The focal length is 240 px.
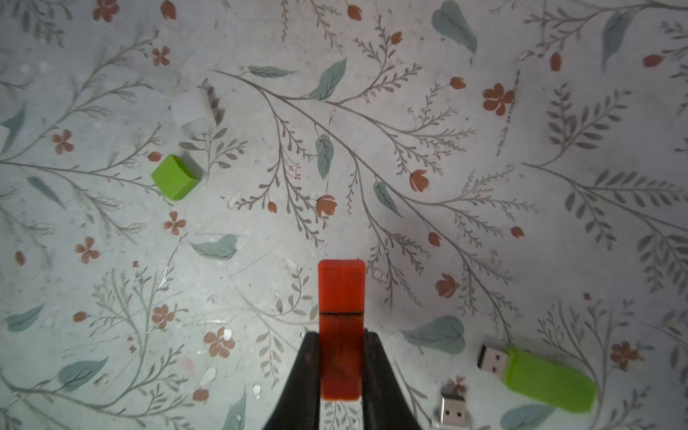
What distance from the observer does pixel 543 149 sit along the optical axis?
5.23 inches

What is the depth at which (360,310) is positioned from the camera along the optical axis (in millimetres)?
86

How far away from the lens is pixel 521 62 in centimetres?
13.5

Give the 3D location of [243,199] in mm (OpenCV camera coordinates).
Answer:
(-56, -6, 139)

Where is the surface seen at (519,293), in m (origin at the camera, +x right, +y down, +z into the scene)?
(0.097, 0.042, 0.131)

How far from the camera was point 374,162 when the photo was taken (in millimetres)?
136

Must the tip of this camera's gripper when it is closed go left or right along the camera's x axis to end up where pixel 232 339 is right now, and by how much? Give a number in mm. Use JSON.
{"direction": "left", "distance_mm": 62}

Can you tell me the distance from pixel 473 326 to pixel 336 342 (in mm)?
88

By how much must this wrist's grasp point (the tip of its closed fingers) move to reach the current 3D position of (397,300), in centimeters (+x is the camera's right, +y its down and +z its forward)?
(3.1, -0.4, 3.8)

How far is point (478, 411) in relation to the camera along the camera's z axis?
130 mm

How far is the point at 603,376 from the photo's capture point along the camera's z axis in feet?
0.420

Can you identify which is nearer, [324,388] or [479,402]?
[324,388]

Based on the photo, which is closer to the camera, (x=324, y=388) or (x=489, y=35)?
(x=324, y=388)

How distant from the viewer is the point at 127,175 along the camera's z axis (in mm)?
142

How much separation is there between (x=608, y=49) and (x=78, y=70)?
309mm

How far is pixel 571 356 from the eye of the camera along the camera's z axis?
0.129 meters

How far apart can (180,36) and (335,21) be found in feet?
0.306

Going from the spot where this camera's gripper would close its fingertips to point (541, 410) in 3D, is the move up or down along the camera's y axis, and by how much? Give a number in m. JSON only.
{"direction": "down", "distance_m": 0.049}

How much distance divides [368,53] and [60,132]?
19.0cm

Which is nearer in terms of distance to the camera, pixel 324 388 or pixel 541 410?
pixel 324 388

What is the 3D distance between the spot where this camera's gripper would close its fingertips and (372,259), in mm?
50

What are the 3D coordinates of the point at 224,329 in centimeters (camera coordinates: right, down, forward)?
(-6.7, 6.3, 13.7)

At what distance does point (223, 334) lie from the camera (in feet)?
0.449

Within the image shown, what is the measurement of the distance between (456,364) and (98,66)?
264 mm

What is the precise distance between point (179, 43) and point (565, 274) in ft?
0.828
